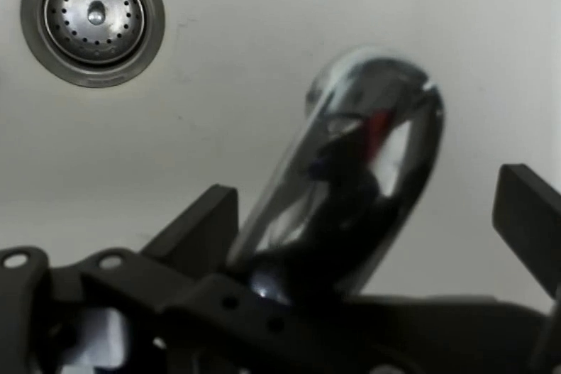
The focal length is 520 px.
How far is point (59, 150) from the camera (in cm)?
43.9
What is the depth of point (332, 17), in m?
0.444
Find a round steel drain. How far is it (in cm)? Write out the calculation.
Position in the image: (93, 7)
Edges: (21, 15), (163, 15)
Size in pixels = 163 - 21 = 142 px
Actual size: about 11.3 cm
Distance = focal length * actual size / size in pixels = 520 * 11.3 / 142 = 41.4 cm
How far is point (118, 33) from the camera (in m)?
0.434
